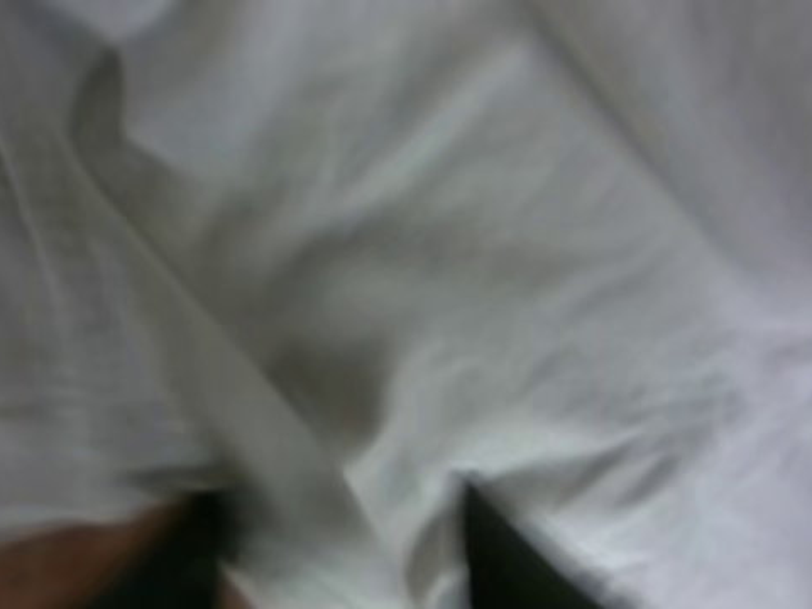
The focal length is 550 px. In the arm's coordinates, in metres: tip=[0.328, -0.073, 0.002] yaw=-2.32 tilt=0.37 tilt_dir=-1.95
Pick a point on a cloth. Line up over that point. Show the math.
Cloth: at (327, 252)
Where the gripper would land: (320, 462)
Offset right in the image ≈ 0.001 m
Offset up in the image ≈ 0.041 m
Image right, in the arm's axes = (cos(yaw), sin(yaw)) = (cos(-2.32), sin(-2.32)) = (-0.681, -0.732)
Image up, in the arm's axes = (-sin(yaw), cos(yaw)) = (0.732, -0.681)
Move = offset right × image right + offset up × image up = 0.001 × (-0.681, -0.732) + 0.041 × (0.732, -0.681) = (0.029, -0.029) m
Goal = tip + move = (0.328, -0.073) + (0.029, -0.029) = (0.357, -0.102) m
Length of the move = √(0.029² + (-0.029)²) = 0.041 m
Already lined up (within 0.02 m)? 0.041 ≥ 0.02, so no
